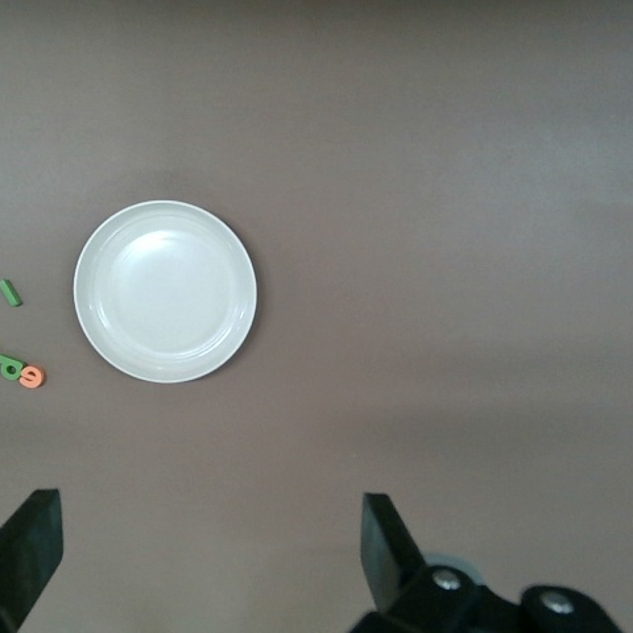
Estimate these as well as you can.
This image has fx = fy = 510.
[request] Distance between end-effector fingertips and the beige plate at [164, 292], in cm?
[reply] Roughly 42.8 centimetres
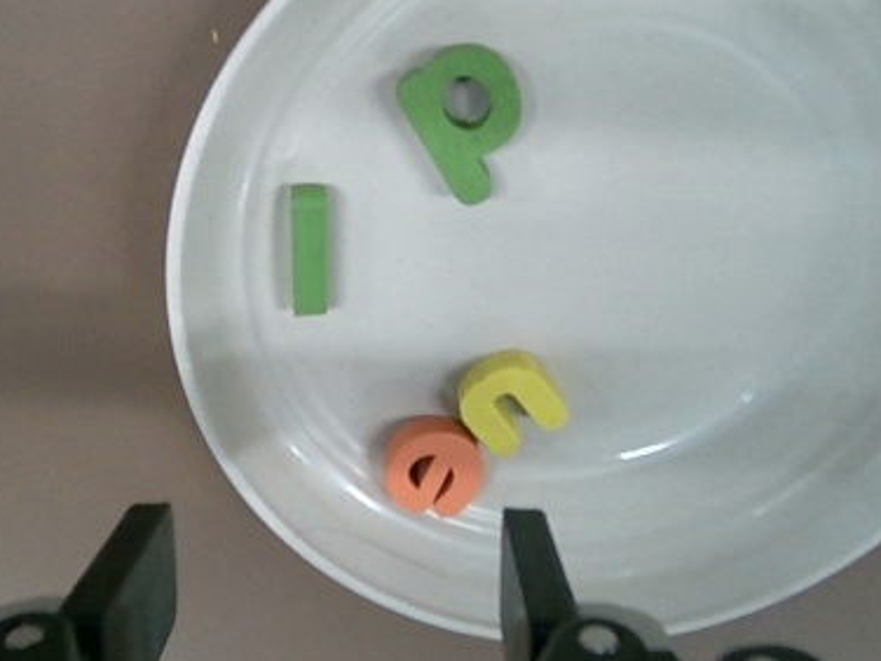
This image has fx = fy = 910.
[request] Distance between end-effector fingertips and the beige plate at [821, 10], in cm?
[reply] Roughly 15.0 centimetres
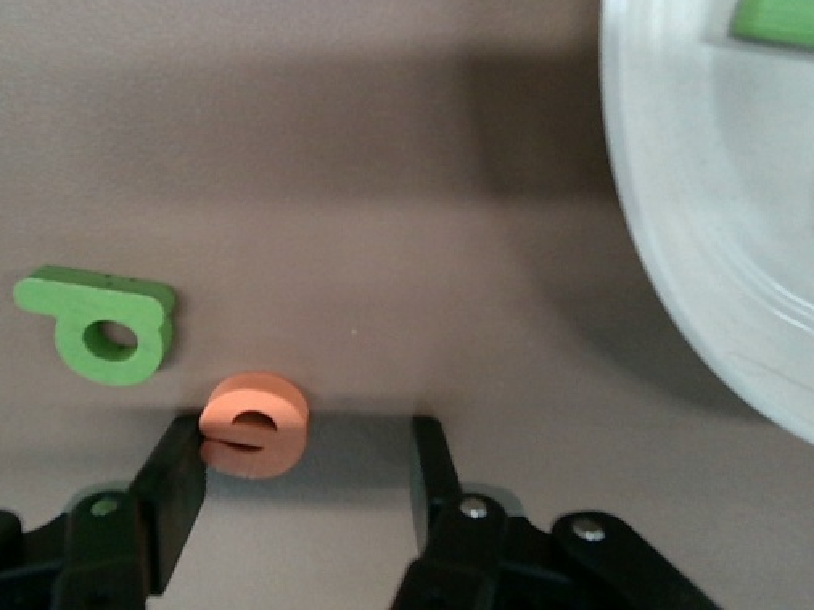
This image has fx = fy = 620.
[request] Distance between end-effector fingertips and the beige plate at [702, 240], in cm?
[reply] Roughly 10.7 centimetres
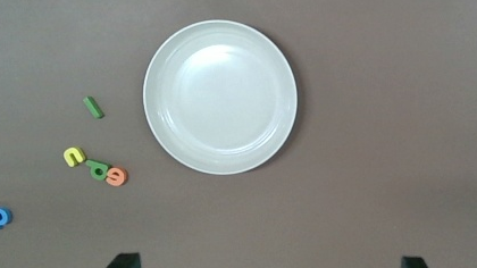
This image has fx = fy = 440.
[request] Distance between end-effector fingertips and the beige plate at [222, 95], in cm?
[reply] Roughly 43.5 centimetres
